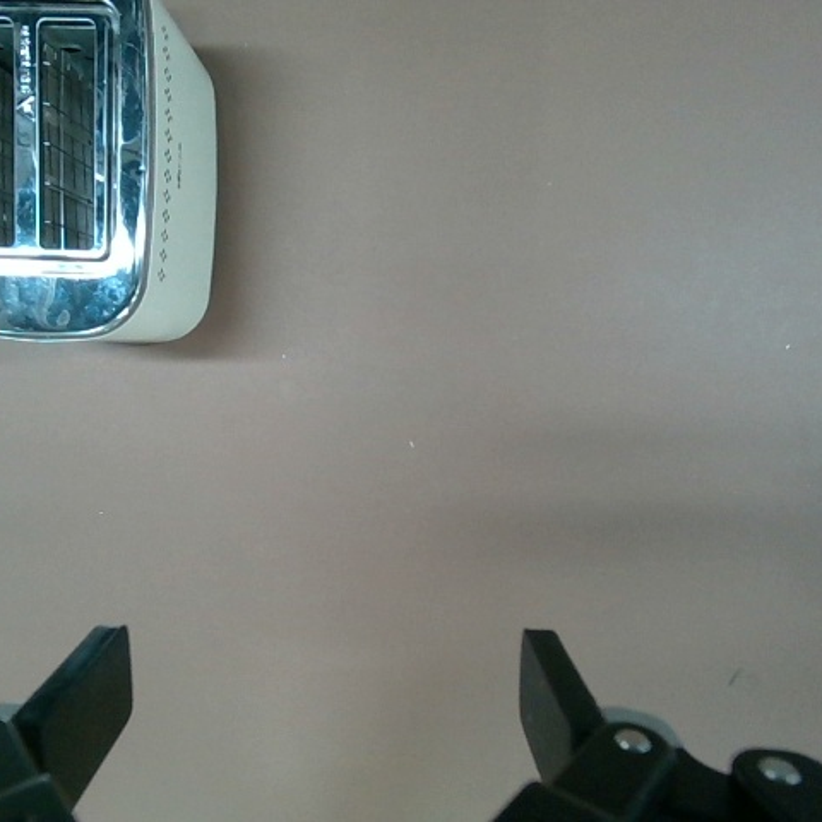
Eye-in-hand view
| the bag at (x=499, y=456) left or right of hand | not in view |
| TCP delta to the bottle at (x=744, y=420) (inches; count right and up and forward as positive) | no bottle in view |
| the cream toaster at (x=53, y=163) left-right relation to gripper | left |
